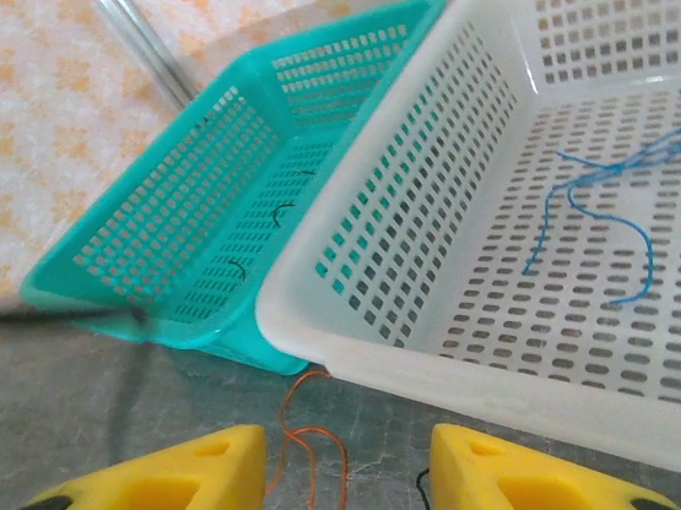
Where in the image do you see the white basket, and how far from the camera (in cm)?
(367, 222), 27.3 cm

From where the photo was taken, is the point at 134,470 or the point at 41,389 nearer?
the point at 134,470

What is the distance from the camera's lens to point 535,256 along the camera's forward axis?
0.961 feet

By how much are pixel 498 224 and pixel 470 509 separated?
0.927ft

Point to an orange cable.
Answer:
(284,413)

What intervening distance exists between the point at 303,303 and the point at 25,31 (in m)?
0.657

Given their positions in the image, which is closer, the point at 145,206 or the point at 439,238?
the point at 439,238

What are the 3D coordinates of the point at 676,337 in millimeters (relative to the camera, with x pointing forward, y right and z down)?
(222, 160, 39)

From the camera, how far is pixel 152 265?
448 mm

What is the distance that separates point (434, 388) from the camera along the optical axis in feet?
0.504

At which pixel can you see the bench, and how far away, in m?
(71, 394), 0.435 m

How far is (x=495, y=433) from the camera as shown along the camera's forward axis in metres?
0.241

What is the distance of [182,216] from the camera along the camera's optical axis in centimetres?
47.2

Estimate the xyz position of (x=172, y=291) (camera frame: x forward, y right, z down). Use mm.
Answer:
(456, -160, 35)

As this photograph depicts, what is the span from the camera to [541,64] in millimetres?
385

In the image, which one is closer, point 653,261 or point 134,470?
point 134,470

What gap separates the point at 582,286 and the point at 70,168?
0.698 meters

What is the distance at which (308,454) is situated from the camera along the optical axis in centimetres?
28.1

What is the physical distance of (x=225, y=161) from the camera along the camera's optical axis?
1.672 ft

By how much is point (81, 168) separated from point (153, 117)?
5.79 inches
